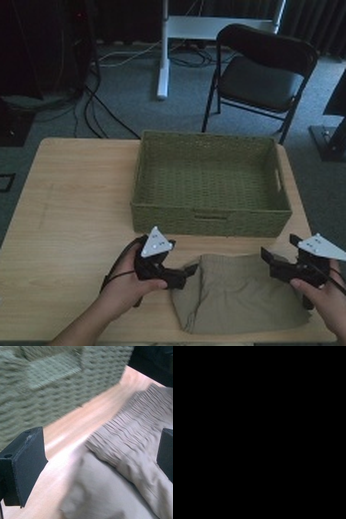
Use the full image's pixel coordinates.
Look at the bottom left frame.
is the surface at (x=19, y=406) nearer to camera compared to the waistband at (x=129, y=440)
yes
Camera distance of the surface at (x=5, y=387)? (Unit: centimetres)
15 cm
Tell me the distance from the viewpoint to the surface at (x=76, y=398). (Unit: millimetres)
256 mm
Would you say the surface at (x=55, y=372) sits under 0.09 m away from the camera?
no
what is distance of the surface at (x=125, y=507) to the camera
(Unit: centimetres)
17 cm
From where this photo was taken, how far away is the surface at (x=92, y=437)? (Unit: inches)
9 in
